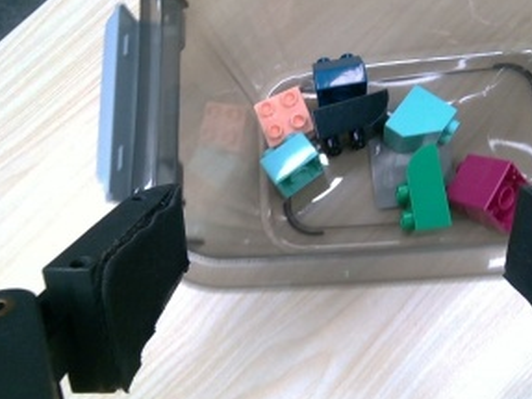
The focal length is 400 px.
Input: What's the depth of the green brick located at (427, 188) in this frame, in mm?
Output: 227 mm
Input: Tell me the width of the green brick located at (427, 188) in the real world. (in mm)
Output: 27 mm
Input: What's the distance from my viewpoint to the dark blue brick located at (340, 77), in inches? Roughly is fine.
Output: 10 in
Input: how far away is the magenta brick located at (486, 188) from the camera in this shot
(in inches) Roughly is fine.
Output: 9 in
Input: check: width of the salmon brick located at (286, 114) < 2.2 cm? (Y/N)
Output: N
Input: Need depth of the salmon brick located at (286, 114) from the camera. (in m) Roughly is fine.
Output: 0.26 m
